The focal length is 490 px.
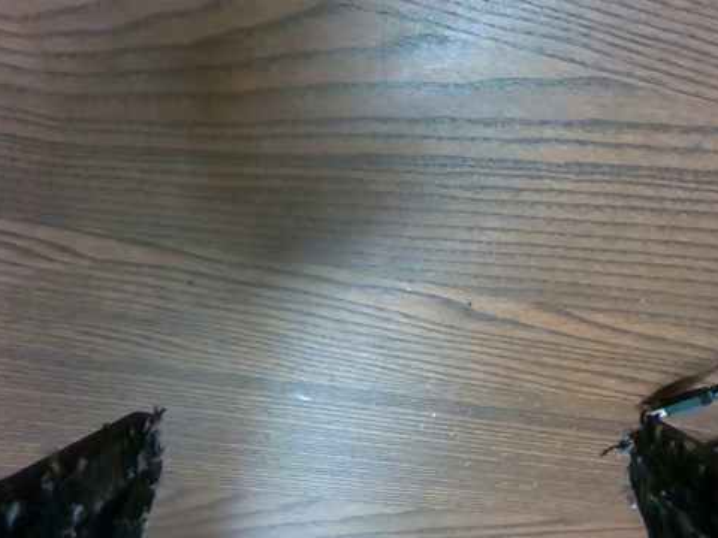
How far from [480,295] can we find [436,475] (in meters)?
0.133

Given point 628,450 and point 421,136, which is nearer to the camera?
point 421,136

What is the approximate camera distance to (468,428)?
0.299 meters

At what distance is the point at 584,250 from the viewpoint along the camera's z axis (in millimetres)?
251

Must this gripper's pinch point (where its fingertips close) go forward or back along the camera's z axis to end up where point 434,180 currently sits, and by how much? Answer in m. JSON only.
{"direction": "forward", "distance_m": 0.140}

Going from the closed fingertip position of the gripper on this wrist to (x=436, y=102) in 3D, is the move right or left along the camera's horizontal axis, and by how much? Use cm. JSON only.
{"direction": "right", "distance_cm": 2.8}

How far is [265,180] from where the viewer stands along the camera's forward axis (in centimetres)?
23.3

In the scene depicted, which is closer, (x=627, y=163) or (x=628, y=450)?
(x=627, y=163)

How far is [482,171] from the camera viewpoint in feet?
0.764

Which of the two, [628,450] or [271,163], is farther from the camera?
[628,450]

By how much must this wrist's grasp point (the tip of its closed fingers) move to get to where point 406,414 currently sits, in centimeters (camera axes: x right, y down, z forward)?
(2.2, 5.4, 19.8)

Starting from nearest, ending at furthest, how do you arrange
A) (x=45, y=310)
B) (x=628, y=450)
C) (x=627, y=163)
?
1. (x=627, y=163)
2. (x=45, y=310)
3. (x=628, y=450)

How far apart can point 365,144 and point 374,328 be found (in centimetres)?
9.9

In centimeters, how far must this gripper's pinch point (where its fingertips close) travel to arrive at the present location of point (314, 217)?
16.0

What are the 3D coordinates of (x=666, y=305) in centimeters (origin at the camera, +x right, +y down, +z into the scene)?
(17.8, 2.1, 26.6)

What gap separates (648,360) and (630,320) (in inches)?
1.35

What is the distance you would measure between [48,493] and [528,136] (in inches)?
8.69

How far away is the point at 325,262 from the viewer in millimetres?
251

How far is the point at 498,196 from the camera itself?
0.238m

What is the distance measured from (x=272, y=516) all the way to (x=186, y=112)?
0.834 ft

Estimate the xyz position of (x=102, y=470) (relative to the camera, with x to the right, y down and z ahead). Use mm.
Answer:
(-41, 33, 82)

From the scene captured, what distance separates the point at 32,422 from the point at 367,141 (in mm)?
245

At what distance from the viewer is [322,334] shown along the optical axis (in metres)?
0.268

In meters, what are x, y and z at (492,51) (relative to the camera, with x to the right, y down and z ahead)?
(0.060, -0.097, 0.212)

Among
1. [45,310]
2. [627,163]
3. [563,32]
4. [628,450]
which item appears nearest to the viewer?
[563,32]

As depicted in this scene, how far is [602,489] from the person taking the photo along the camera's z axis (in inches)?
12.80

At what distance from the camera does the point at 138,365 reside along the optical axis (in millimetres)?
274
